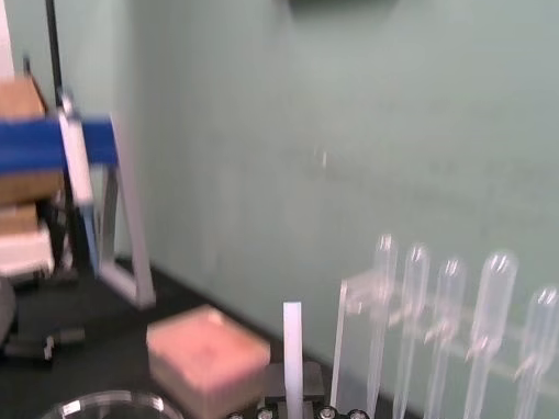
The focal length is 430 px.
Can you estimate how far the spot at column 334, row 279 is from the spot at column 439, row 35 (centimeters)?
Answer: 45.8 centimeters.
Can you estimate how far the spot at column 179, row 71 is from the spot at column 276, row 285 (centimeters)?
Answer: 59.8 centimeters.
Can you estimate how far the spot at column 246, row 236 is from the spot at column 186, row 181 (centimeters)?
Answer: 27.0 centimeters.
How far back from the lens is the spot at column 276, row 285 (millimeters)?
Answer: 973 millimeters.
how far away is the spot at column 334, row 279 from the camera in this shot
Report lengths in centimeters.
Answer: 84.5 centimeters.
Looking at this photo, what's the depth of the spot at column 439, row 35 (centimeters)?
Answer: 62.6 centimeters.
